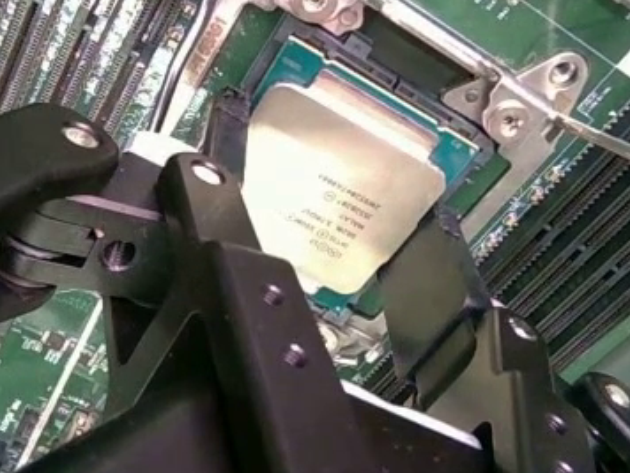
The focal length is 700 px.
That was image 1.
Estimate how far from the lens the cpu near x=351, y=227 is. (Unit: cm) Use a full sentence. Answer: The range from the camera to the cpu near x=351, y=227 is 15.3 cm.
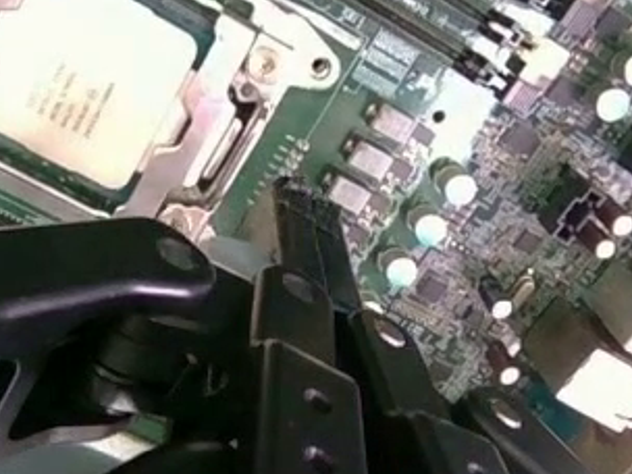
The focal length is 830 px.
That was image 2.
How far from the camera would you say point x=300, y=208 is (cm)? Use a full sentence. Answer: The z-distance from the camera to point x=300, y=208 is 16.1 cm.
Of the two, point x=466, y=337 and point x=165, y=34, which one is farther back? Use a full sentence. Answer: Checking point x=466, y=337 against point x=165, y=34, the farther from the camera turns out to be point x=466, y=337.
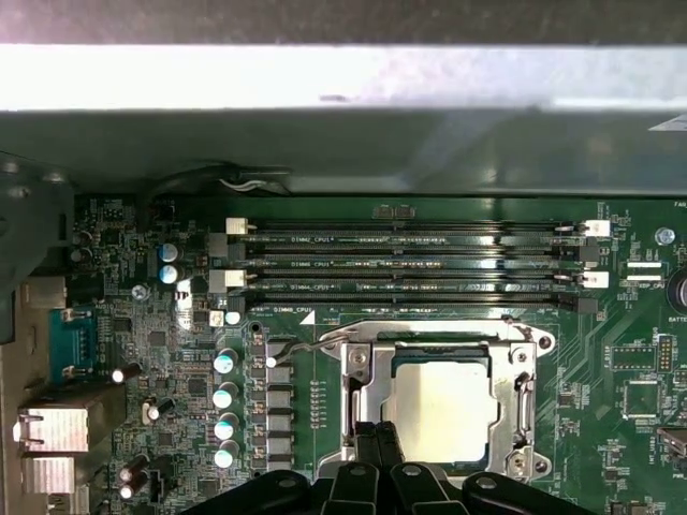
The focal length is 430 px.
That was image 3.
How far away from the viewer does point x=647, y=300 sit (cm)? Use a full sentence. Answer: Point x=647, y=300 sits 18.5 cm from the camera.
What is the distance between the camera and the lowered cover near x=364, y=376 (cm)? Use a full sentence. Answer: From the viewpoint of this photo, the lowered cover near x=364, y=376 is 18.0 cm away.
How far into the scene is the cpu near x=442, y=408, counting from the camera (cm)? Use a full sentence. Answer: The range from the camera to the cpu near x=442, y=408 is 17.8 cm.
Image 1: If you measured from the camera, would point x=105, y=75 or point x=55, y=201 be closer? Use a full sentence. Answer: Between point x=55, y=201 and point x=105, y=75, the nearer to the camera turns out to be point x=55, y=201.
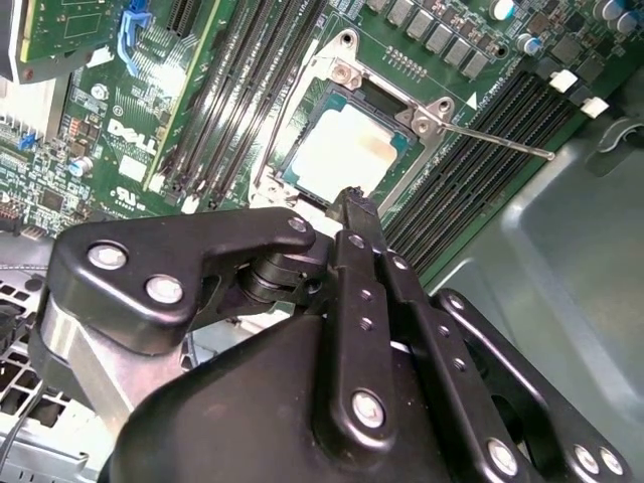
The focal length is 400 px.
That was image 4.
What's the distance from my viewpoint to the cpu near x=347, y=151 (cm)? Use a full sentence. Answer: From the lens, the cpu near x=347, y=151 is about 19.8 cm away.
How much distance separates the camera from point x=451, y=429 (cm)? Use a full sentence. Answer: The z-distance from the camera to point x=451, y=429 is 7.3 cm.
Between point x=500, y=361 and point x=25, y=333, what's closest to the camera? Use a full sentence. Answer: From the camera's viewpoint, the closer of point x=500, y=361 and point x=25, y=333 is point x=500, y=361.
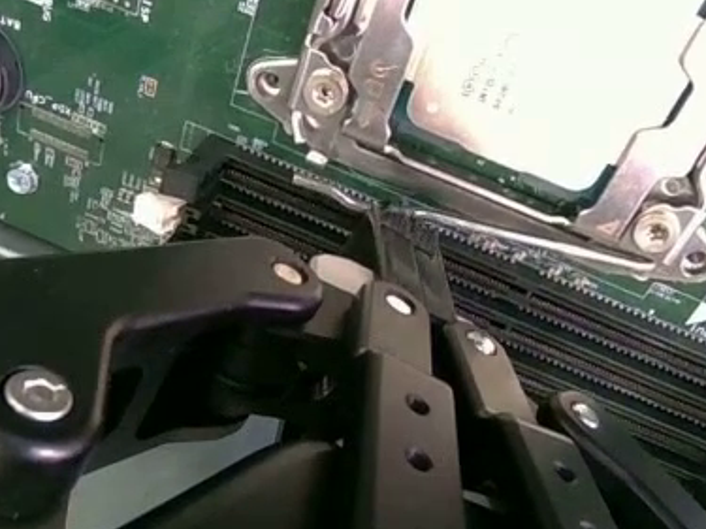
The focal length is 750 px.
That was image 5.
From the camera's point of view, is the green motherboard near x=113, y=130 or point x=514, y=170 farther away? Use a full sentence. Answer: Between point x=514, y=170 and the green motherboard near x=113, y=130, the more distant from the lens is the green motherboard near x=113, y=130.
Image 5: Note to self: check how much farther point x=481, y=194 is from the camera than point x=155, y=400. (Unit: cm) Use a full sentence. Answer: The range offset of point x=481, y=194 beyond point x=155, y=400 is 4.5 cm.
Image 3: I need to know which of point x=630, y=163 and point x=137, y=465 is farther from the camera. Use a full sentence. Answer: In terms of distance to the camera, between point x=630, y=163 and point x=137, y=465 the larger belongs to point x=137, y=465.
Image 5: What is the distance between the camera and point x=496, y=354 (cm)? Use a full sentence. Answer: The camera is separated from point x=496, y=354 by 12.8 cm.
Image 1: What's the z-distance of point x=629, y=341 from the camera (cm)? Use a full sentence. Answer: From the lens, point x=629, y=341 is about 18.1 cm away.
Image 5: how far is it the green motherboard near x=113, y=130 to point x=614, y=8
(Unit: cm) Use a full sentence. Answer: Taking depth into account, the green motherboard near x=113, y=130 and point x=614, y=8 are 10.7 cm apart.
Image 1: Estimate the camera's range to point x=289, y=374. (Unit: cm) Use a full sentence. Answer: As far as I can tell, point x=289, y=374 is 7.7 cm from the camera.
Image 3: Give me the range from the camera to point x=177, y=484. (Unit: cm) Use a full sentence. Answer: Measured from the camera, point x=177, y=484 is 18.7 cm away.
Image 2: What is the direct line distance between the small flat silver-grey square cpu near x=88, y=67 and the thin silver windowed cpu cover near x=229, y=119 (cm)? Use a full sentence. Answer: The small flat silver-grey square cpu near x=88, y=67 and the thin silver windowed cpu cover near x=229, y=119 are 3.5 cm apart.
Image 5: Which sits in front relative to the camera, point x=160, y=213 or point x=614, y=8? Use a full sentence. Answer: Comparing how far point x=160, y=213 and point x=614, y=8 are from the camera, the nearer is point x=614, y=8.
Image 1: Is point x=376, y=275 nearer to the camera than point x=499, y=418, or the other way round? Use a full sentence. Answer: Of point x=499, y=418 and point x=376, y=275, the shallower in depth is point x=499, y=418.
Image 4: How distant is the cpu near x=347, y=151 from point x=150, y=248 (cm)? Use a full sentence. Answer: The estimated distance from the cpu near x=347, y=151 to point x=150, y=248 is 13.6 cm.
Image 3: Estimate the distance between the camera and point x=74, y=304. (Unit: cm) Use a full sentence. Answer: Point x=74, y=304 has a depth from the camera of 16.4 cm.
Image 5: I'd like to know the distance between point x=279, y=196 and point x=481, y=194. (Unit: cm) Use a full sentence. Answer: Taking depth into account, point x=279, y=196 and point x=481, y=194 are 4.3 cm apart.
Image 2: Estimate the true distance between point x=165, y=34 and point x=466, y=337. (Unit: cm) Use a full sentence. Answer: Measured in 3D, the distance from point x=165, y=34 to point x=466, y=337 is 11.8 cm.
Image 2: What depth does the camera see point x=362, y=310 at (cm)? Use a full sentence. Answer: From where the picture was taken, point x=362, y=310 is about 13.6 cm away.
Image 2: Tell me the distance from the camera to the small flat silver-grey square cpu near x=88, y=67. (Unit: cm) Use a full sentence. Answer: The small flat silver-grey square cpu near x=88, y=67 appears at a camera distance of 18.8 cm.
